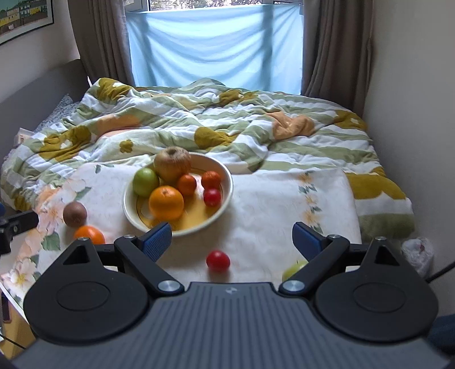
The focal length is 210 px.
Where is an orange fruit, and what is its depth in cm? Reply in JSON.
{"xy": [166, 204], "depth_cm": 31.2}
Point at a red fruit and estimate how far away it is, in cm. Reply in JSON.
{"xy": [212, 196], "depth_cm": 34.6}
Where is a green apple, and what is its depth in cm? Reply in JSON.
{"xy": [146, 180], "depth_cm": 35.0}
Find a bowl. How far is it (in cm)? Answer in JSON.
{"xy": [201, 163], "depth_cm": 42.2}
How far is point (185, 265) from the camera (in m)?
0.283
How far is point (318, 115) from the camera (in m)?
0.925
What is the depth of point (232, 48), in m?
1.288
